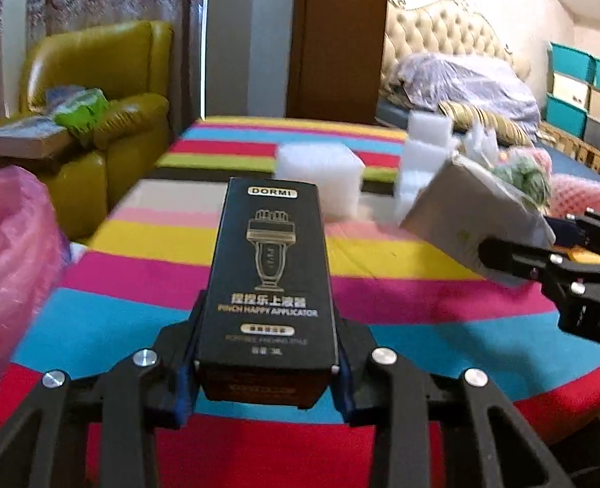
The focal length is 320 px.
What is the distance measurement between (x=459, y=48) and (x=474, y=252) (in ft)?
8.376

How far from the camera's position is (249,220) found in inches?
4.39

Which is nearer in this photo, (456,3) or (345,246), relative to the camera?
(345,246)

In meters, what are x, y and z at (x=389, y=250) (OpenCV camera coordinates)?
(0.071, 0.005, 0.244)

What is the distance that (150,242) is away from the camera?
0.716 ft

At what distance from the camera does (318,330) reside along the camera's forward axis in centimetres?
8.8

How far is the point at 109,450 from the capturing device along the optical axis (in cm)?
4.4

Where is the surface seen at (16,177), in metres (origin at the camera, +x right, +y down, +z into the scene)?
(-0.276, -0.060, 0.210)

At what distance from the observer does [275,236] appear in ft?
0.355

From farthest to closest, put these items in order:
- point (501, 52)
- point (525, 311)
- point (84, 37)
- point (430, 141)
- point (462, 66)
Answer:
point (501, 52) > point (462, 66) > point (84, 37) > point (430, 141) > point (525, 311)

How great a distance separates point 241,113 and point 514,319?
162.8 centimetres

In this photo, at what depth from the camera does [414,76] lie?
158.1cm

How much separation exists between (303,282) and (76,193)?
3.237 ft

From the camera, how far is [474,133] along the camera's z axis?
0.289 metres

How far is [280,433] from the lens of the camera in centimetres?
11.8

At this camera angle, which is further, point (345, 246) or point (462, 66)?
point (462, 66)

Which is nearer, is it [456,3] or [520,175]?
[520,175]

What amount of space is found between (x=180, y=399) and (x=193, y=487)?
6.1 cm

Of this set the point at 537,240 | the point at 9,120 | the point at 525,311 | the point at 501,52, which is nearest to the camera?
the point at 537,240

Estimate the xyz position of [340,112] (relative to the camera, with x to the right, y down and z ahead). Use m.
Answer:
(0.122, -0.374, 0.852)

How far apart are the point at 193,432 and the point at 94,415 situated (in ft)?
0.207

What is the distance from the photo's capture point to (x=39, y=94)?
1.041m

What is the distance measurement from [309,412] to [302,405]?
0.037 m
